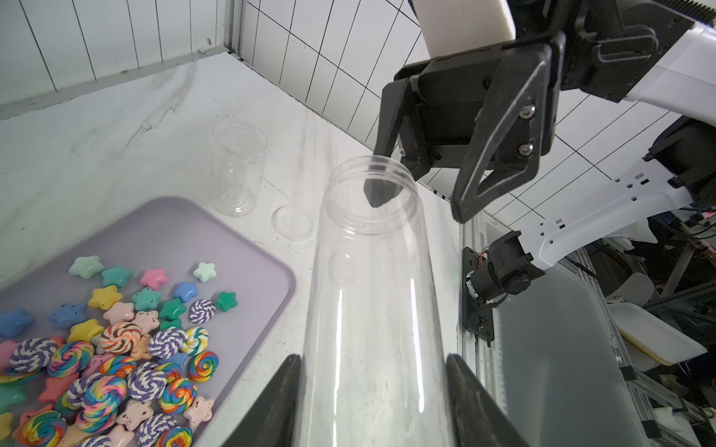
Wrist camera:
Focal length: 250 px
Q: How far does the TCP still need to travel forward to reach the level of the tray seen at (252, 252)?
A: Around 10in to go.
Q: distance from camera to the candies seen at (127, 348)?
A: Approximately 9in.
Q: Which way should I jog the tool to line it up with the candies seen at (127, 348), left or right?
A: Confirmed: left.
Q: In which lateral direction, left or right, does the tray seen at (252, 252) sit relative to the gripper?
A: It's left for the tray seen at (252, 252).
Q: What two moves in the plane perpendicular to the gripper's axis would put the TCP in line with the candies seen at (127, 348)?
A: The gripper should go 9in to the left and 4in down.
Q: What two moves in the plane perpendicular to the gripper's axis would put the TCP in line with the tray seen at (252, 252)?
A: In the gripper frame, pointing the fingers straight at the tray seen at (252, 252) calls for a shift of 7in to the left and 4in down.
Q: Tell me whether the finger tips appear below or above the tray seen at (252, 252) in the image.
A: In the image, the finger tips are below the tray seen at (252, 252).
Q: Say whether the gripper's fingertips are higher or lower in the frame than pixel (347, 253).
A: The gripper's fingertips are lower in the frame.
